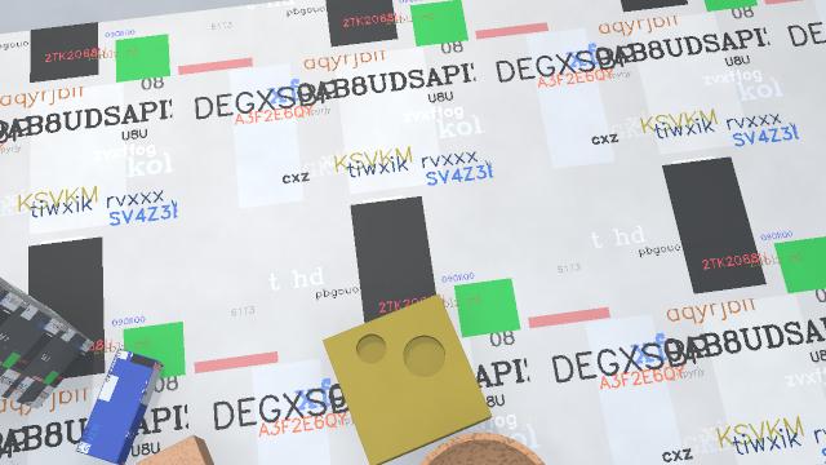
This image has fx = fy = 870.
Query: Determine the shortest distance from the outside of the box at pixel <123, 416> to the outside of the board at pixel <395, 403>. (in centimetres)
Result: 11.9 centimeters
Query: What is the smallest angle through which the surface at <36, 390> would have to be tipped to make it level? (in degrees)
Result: 90°
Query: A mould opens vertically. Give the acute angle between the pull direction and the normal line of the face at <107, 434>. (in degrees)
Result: 0°
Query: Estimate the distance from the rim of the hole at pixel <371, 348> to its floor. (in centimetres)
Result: 0.7 centimeters
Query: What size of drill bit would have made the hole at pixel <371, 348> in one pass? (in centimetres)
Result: 2.2 centimeters
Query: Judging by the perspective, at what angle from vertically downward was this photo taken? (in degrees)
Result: 19°
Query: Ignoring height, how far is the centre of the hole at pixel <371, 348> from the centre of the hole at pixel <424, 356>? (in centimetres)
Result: 3.9 centimeters
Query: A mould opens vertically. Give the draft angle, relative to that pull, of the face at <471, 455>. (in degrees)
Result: 32°
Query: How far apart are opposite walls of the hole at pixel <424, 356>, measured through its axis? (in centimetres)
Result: 3.1 centimeters
